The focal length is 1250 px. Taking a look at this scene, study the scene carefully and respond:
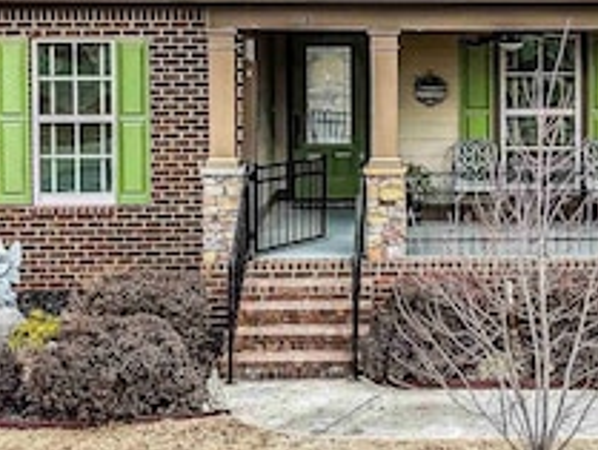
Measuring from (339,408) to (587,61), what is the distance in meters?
6.27

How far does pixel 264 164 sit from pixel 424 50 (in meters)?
2.40

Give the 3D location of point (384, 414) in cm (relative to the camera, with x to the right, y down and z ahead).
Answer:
(72, 155, 1047)

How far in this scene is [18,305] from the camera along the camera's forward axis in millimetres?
13990

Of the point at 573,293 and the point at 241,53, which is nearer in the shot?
the point at 573,293

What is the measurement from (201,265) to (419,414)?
168 inches

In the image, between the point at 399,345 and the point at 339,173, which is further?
the point at 339,173

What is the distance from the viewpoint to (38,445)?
387 inches

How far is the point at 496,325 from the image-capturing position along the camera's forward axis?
37.4ft

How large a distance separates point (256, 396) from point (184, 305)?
1551 millimetres

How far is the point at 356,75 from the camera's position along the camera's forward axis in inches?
614

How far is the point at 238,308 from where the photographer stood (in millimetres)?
12382

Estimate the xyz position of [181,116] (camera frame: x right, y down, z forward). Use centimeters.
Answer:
(-132, -123, 1421)

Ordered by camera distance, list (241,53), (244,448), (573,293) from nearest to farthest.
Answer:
(244,448) → (573,293) → (241,53)

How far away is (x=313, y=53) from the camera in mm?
15645

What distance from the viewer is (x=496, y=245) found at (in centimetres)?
1035

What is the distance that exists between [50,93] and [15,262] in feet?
7.46

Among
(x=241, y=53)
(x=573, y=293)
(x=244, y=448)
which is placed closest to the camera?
(x=244, y=448)

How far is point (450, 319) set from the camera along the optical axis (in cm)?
1175

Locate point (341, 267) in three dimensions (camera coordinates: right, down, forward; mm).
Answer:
(442, 428, 12761)

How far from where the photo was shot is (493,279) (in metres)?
11.2

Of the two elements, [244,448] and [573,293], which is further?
[573,293]

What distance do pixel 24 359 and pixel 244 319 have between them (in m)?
2.15
